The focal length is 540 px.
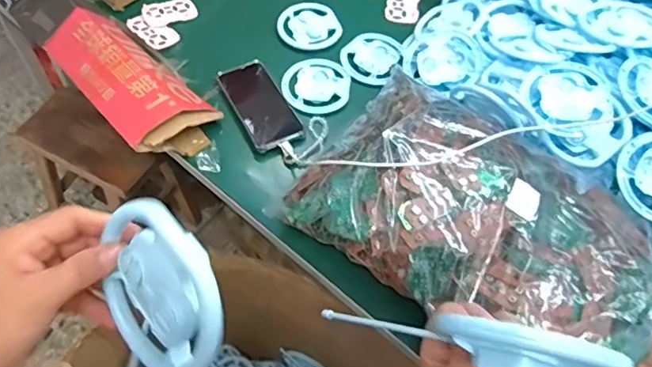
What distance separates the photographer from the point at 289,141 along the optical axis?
2.460 feet

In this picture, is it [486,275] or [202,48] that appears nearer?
[486,275]

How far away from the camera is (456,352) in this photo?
1.273ft

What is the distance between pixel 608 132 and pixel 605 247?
16.0 centimetres

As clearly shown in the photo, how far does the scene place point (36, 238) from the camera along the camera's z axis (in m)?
0.312

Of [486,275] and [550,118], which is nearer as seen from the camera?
[486,275]

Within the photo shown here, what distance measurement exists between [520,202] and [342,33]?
1.373 ft

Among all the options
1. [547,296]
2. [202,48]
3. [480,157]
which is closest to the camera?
[547,296]

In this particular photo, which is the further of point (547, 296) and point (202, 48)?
point (202, 48)

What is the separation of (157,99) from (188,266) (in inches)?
18.09

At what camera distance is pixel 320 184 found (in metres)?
0.643

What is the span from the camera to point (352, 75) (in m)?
0.832

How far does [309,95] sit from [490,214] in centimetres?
32.7

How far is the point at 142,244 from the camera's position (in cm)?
30.9

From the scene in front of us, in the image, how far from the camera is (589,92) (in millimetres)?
709

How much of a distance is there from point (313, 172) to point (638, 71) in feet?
1.440

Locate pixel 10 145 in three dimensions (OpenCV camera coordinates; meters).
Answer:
(-0.989, -0.117, 1.574)

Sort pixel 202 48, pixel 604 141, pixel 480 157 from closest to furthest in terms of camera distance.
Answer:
pixel 480 157, pixel 604 141, pixel 202 48

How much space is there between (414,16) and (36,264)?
0.767 m

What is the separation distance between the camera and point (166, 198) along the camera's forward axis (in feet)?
4.247

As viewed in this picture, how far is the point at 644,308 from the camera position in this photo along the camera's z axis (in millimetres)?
599

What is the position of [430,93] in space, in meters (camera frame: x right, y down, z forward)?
(0.131, -0.118, 0.706)

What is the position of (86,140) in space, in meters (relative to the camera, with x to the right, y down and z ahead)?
(-0.512, -0.092, 1.090)
